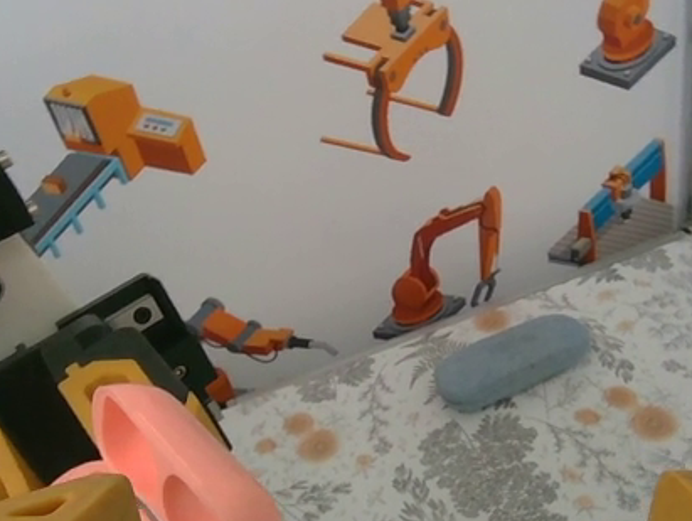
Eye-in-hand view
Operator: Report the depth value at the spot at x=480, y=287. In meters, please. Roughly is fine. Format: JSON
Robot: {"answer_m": 0.84}
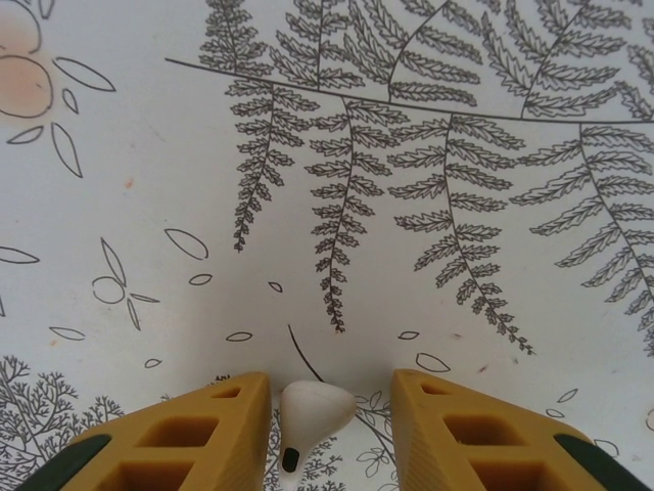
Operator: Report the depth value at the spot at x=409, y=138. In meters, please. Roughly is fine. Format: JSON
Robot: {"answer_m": 0.08}
